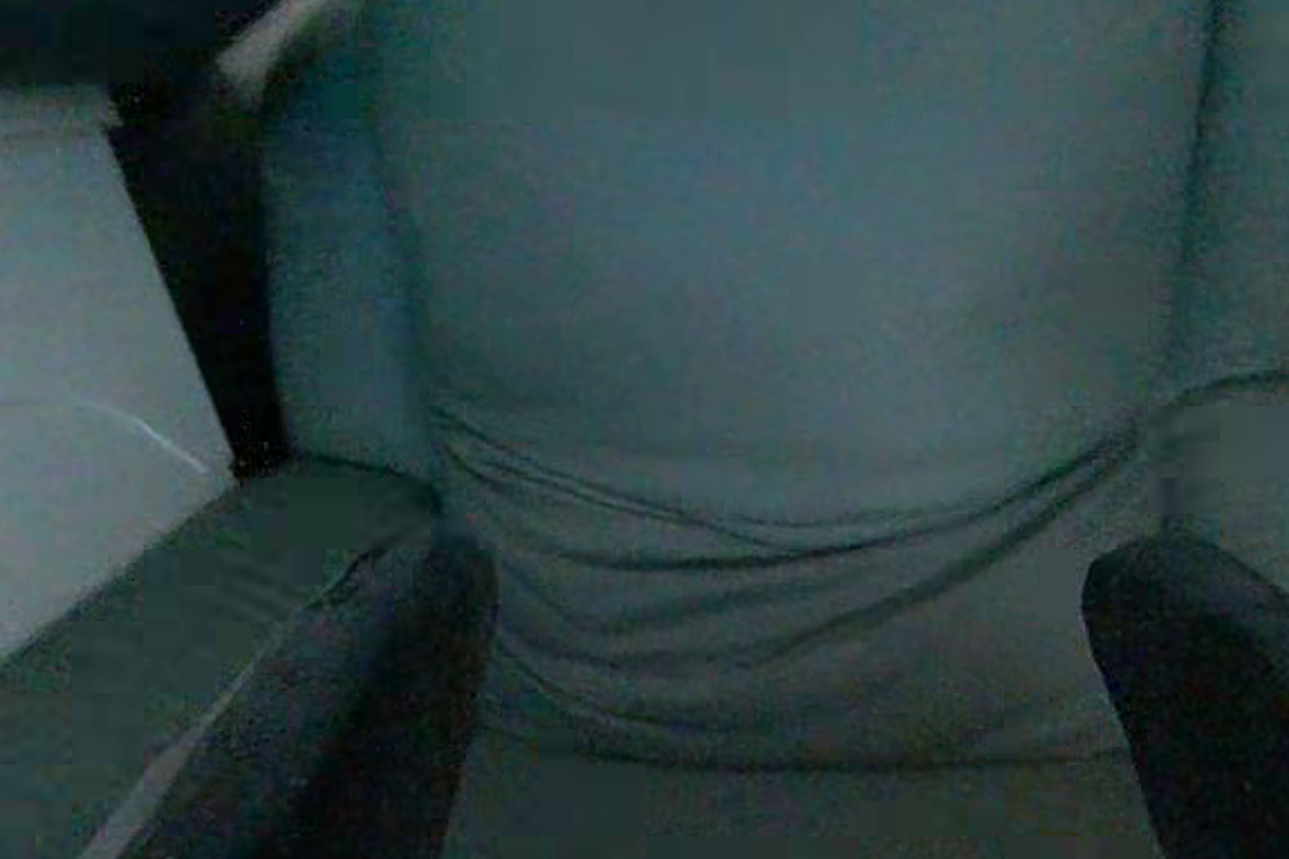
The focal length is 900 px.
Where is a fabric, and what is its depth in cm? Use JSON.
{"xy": [794, 261], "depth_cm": 50.9}
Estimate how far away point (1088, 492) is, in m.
0.534
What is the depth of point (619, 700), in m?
0.576
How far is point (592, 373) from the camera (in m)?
0.558
